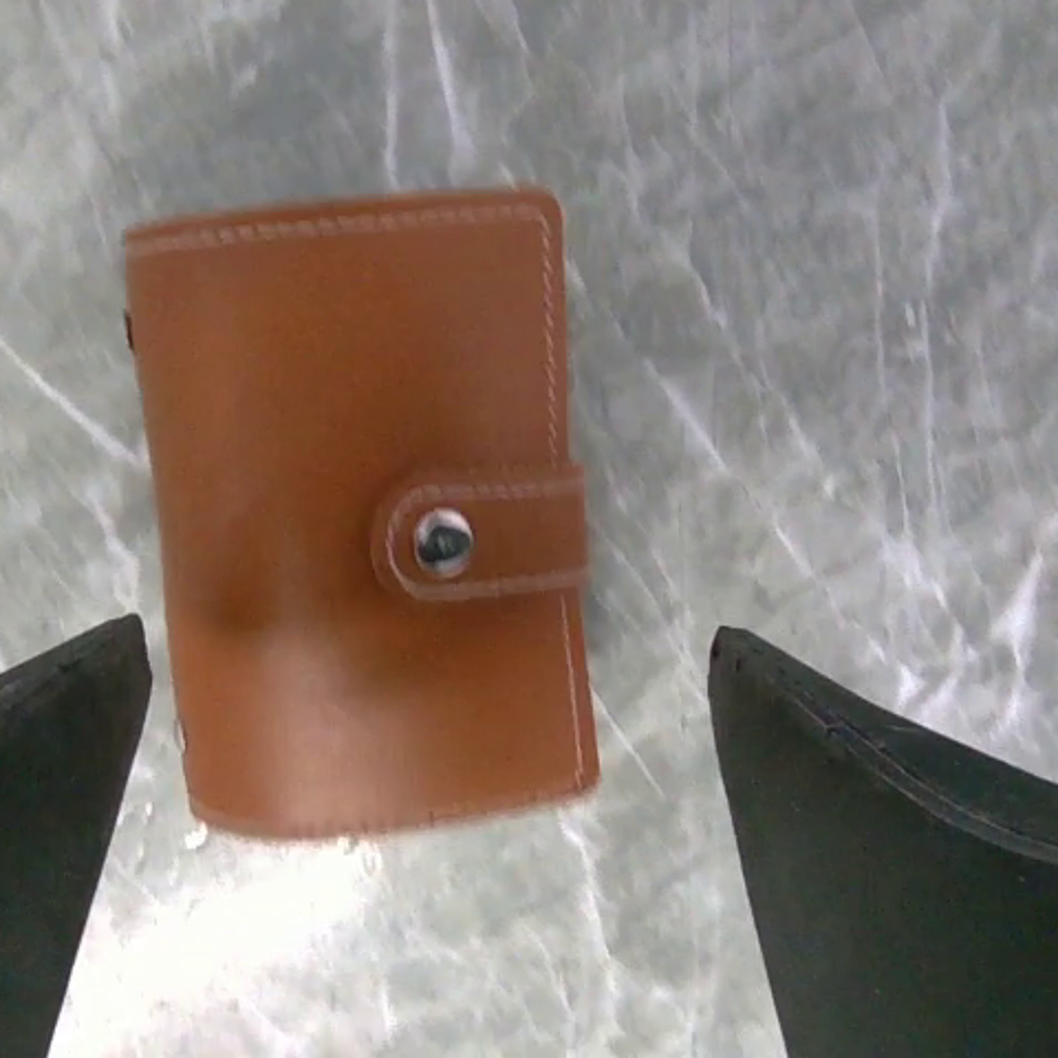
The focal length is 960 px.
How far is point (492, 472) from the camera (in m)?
0.15
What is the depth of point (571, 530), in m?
0.16
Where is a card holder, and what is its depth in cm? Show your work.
Location: (358, 510)
Edge pixels: (337, 201), (390, 832)
Span in the image = sqrt((390 - 337)^2 + (832 - 201)^2) = 633 px
Physical span: about 10.2 cm
Distance = focal length * physical span / span in the image = 960 * 10.2 / 633 = 15.5 cm
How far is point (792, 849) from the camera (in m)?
0.11
